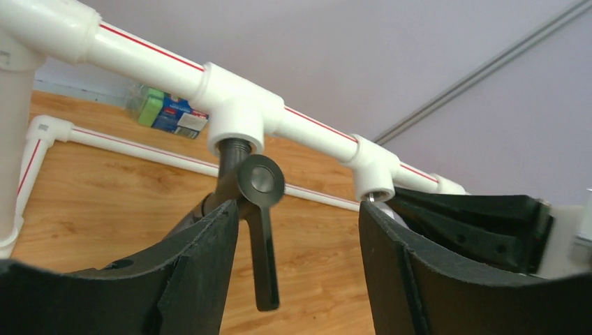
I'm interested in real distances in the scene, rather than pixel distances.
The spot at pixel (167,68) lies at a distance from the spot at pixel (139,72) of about 0.015 metres.
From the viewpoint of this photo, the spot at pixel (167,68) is 0.183 metres away.
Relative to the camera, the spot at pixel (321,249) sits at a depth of 0.749 metres.
